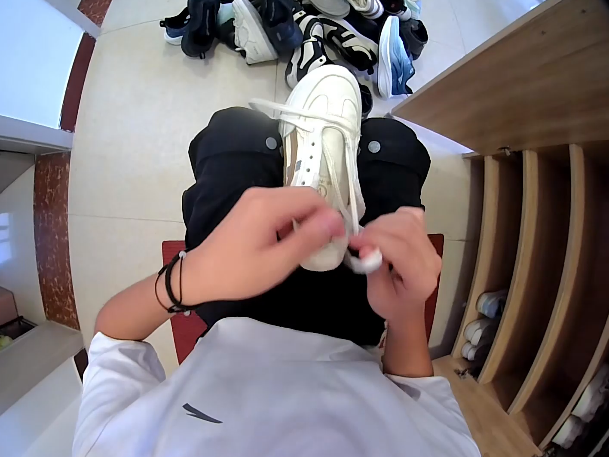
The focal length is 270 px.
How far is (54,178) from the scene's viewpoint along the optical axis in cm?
71.2

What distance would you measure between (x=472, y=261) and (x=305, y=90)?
0.958 m

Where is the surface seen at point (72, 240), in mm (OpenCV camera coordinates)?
(-900, 49, 742)

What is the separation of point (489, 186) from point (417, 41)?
545 millimetres

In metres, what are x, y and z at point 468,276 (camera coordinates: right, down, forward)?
(0.668, 0.189, 0.907)

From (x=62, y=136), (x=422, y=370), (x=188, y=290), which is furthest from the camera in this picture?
(x=62, y=136)

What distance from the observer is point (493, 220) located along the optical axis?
2.374ft

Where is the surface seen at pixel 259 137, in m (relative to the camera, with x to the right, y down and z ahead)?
(-0.048, -0.101, 0.279)

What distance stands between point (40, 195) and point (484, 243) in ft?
5.714

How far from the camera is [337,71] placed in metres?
0.261

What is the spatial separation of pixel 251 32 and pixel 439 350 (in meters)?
1.364

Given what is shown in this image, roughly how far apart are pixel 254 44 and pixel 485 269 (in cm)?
103.2

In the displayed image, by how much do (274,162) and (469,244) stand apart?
3.007 feet

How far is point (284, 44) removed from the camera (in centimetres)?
61.5

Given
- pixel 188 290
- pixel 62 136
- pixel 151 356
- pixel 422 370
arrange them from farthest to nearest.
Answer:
pixel 62 136 > pixel 422 370 > pixel 151 356 > pixel 188 290

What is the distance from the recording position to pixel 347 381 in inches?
10.73

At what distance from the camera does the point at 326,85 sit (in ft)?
0.863

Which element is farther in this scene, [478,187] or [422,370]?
[478,187]

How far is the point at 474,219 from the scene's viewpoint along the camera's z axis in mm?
884

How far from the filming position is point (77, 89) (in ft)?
2.108

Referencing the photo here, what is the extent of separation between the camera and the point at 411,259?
0.198 m

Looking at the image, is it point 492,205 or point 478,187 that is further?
point 478,187
